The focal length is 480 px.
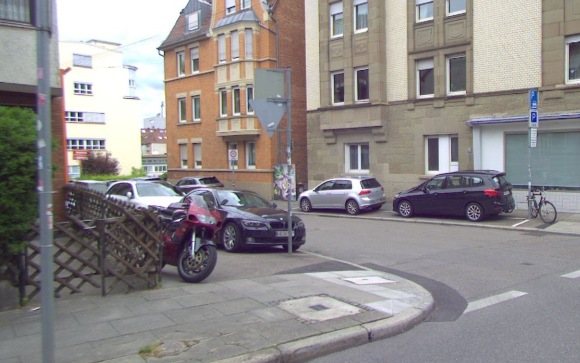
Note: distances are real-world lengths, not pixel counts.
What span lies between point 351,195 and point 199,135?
54.6 feet

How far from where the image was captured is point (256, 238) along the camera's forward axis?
390 inches

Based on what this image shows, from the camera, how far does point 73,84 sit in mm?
67535

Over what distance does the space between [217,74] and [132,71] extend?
58.5m

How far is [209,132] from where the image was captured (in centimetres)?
3208

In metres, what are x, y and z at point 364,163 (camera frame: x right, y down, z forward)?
(3.69, -0.87, 23.18)

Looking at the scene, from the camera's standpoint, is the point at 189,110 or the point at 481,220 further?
the point at 189,110

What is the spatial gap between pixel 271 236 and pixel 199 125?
2408cm

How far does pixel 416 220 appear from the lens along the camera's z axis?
54.9ft

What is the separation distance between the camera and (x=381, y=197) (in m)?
19.3

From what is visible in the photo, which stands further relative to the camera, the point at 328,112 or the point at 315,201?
the point at 328,112

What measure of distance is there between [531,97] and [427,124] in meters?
5.59

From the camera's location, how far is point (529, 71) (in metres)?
16.7

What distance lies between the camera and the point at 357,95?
22492 millimetres

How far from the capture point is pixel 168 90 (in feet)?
116

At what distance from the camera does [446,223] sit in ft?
51.4

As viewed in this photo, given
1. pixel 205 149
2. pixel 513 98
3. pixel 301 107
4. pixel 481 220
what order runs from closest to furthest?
pixel 481 220, pixel 513 98, pixel 301 107, pixel 205 149

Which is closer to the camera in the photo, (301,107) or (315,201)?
(315,201)

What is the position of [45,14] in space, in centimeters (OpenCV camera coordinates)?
(-170, -114, 359)

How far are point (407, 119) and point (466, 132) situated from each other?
294 cm

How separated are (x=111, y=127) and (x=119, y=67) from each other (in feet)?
27.5

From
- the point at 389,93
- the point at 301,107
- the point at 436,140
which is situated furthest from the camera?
the point at 301,107

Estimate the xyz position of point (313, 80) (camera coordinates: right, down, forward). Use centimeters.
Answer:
(125, -509, 2501)
